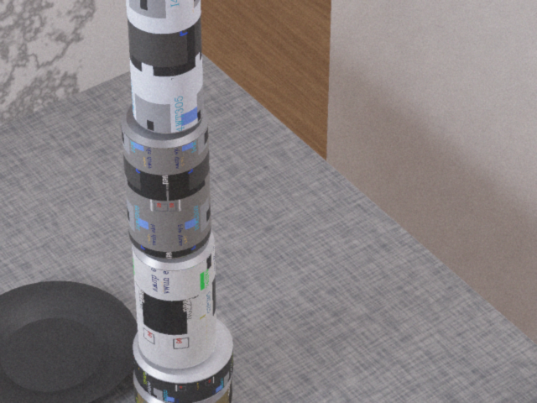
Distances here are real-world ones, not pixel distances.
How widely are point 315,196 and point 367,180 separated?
16.46 inches

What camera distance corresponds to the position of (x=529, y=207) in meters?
1.887

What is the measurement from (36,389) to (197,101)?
0.367 m

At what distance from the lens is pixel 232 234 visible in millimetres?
1698

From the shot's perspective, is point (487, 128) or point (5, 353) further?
point (487, 128)

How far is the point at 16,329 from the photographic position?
1597 millimetres

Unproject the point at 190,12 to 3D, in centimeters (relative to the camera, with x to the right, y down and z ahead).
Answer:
(-5.6, -13.4, 124.9)

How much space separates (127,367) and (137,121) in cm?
30.5

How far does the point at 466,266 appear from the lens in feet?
6.696

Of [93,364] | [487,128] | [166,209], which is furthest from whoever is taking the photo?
[487,128]

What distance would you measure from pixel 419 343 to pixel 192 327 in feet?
0.823

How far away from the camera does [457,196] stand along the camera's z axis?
199.6 cm

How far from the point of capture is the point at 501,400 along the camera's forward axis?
5.055ft

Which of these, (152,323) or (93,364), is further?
(93,364)

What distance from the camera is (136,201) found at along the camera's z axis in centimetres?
136.0

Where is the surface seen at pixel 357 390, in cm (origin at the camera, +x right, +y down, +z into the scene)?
(7.8, 16.6, 154.8)

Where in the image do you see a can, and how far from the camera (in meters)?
[176,307], 1.419 meters

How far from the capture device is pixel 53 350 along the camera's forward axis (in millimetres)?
1578
